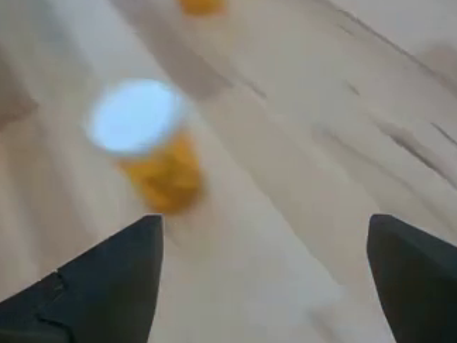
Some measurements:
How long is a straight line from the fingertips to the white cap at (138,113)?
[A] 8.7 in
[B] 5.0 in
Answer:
B
